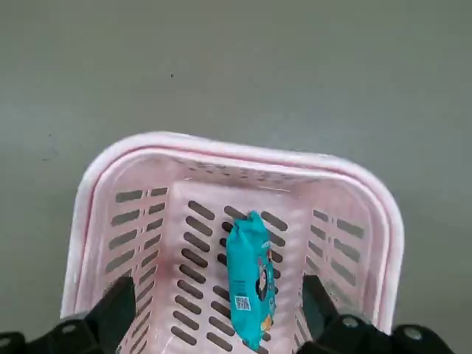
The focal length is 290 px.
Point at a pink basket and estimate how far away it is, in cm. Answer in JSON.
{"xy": [161, 195], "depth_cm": 28.4}
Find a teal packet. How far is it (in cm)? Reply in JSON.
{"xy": [248, 245], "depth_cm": 27.4}
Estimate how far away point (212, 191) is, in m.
0.319
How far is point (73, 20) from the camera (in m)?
0.321
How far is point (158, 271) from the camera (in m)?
0.312
